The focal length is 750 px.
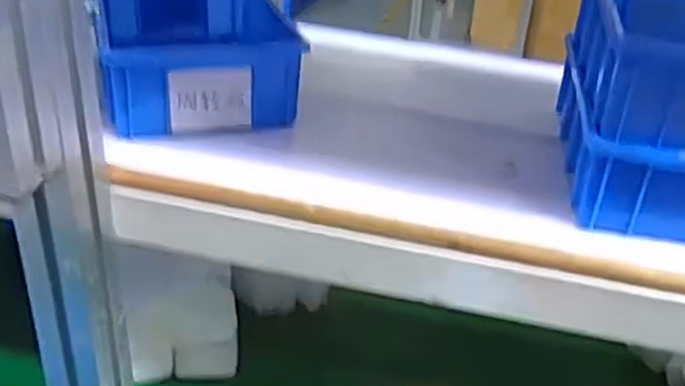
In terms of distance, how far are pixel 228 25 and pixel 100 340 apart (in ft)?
0.982

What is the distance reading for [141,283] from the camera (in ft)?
2.067

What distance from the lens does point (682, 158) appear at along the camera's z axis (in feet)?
1.337

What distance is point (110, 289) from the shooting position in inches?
19.99

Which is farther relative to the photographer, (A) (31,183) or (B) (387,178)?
(B) (387,178)

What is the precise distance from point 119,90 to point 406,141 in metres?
0.195

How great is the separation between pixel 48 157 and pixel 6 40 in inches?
2.87

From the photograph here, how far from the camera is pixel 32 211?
0.452 m

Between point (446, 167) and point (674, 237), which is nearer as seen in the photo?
point (674, 237)

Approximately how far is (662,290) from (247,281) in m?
0.392

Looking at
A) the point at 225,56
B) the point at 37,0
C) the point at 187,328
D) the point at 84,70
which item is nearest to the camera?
the point at 37,0

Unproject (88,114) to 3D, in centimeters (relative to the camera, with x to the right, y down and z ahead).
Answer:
(-14.6, -4.5, 44.2)

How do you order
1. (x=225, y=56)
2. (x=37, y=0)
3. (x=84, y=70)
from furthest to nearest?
(x=225, y=56)
(x=84, y=70)
(x=37, y=0)

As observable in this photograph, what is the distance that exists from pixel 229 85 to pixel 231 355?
0.840ft

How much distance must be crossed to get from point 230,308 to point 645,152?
0.385 m

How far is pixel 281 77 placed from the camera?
516mm

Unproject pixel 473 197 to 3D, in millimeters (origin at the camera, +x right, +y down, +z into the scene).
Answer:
(90, 3, 505)

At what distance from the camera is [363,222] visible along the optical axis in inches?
17.71

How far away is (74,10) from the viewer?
41.0cm

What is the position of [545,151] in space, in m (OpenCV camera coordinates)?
(0.141, -0.029, 0.507)

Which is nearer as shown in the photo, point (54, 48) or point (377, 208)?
point (54, 48)

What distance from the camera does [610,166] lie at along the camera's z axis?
1.375 ft

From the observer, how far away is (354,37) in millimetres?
648
